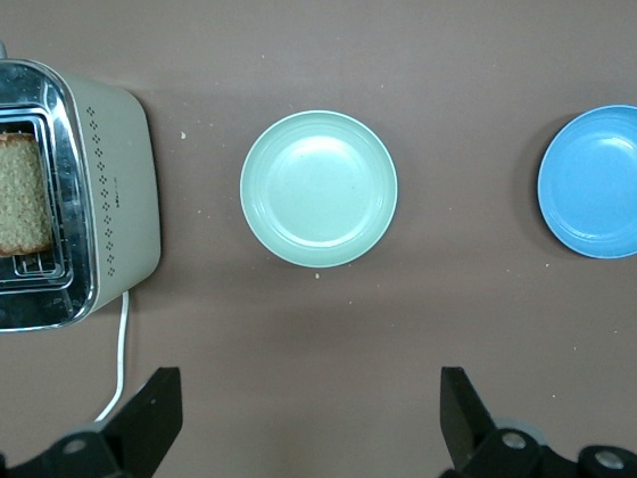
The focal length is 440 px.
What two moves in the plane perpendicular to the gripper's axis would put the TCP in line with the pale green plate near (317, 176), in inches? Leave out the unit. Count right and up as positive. -0.8, 2.7
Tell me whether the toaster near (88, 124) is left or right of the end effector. left
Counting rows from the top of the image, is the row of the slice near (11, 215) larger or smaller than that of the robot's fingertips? Smaller
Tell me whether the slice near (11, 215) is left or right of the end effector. left
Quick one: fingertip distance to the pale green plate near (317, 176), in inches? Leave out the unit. 16.4
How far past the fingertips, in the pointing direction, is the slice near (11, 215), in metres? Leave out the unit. 0.217
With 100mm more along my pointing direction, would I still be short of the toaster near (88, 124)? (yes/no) Yes
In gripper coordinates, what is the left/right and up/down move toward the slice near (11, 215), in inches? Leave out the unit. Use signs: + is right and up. -10.8, 1.5
